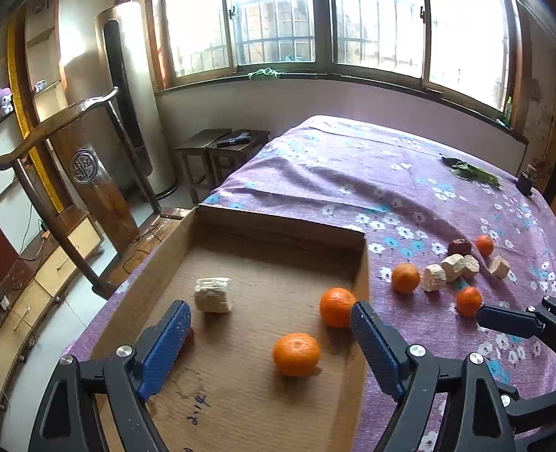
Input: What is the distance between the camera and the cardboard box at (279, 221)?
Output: approx. 9.9in
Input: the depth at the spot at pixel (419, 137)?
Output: approx. 23.2in
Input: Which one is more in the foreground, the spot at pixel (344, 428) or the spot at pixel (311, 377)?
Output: the spot at pixel (344, 428)
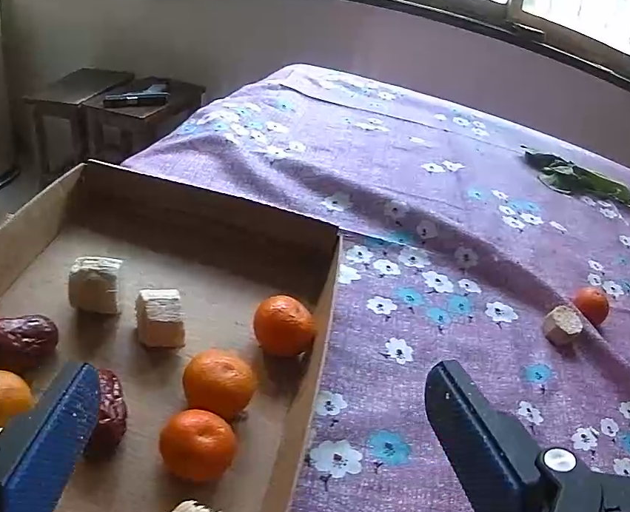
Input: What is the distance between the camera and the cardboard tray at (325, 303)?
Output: approx. 11.0in
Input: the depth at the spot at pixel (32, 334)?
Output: approx. 7.9in
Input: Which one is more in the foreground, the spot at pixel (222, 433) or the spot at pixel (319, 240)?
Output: the spot at pixel (222, 433)
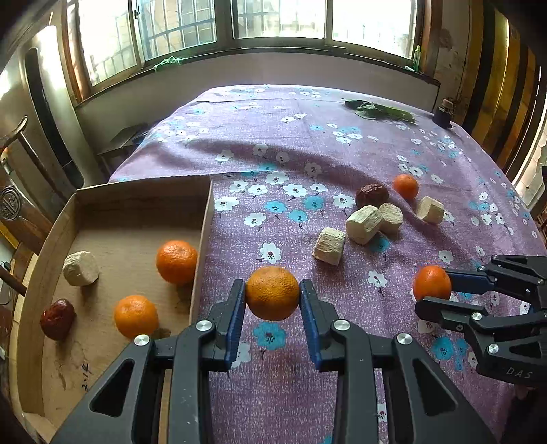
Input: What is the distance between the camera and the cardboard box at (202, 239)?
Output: approx. 6.0in
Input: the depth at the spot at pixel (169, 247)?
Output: approx. 5.9in
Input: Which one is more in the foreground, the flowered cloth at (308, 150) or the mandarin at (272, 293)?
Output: the mandarin
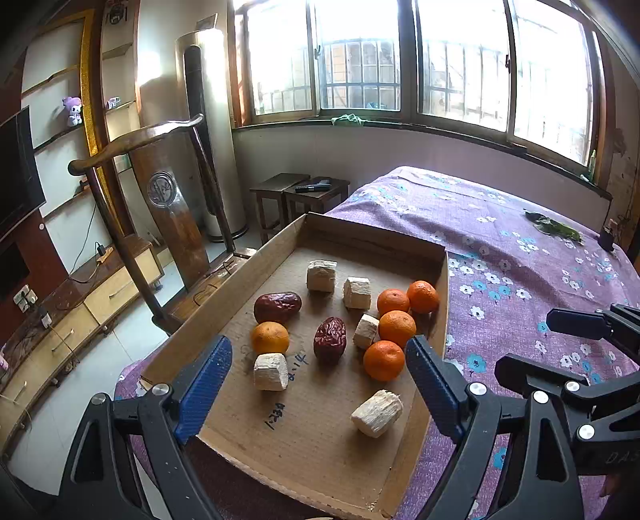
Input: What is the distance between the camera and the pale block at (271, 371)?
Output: approx. 6.7in
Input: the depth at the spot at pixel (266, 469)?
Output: approx. 5.2in
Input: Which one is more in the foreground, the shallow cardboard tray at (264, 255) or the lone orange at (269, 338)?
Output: the lone orange
